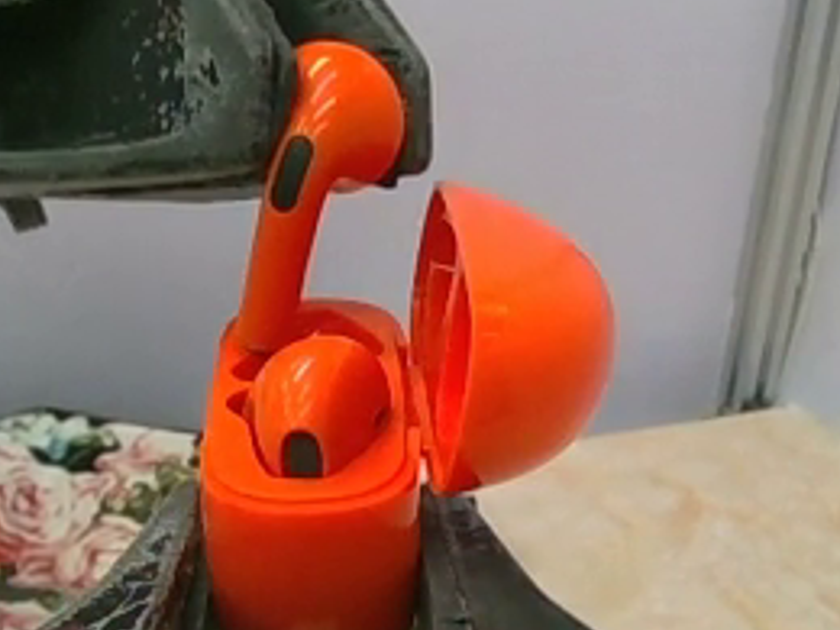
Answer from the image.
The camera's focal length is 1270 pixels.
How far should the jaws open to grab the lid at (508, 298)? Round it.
2 cm
